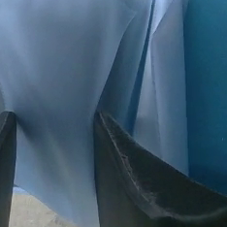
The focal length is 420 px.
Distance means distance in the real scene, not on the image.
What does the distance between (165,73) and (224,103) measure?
1.13 inches

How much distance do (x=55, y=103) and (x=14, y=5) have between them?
0.126 feet

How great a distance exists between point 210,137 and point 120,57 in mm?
51

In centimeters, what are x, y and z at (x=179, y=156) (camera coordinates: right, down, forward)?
(2.5, 1.6, 17.0)

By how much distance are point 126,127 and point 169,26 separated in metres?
0.04

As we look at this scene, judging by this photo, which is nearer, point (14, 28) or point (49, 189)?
point (14, 28)

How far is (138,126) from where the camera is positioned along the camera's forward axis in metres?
0.16

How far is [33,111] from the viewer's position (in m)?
0.16

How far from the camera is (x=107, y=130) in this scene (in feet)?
0.41

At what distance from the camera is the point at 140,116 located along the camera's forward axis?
0.524ft

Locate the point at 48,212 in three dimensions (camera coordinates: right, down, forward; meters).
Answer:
(-0.031, 0.046, 0.196)

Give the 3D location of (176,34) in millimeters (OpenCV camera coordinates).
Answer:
(22, -28, 151)

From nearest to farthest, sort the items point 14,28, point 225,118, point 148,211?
point 148,211
point 14,28
point 225,118

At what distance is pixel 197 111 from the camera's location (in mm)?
168

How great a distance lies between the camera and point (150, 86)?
0.15m

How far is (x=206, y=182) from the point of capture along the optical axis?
7.16 inches

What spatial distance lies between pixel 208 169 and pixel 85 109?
2.33 inches

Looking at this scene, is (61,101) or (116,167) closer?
(116,167)

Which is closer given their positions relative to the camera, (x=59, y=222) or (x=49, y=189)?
(x=49, y=189)

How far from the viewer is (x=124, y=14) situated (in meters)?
0.14

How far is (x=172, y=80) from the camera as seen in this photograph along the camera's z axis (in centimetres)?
15.6

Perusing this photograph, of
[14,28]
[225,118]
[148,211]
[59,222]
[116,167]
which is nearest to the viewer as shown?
[148,211]
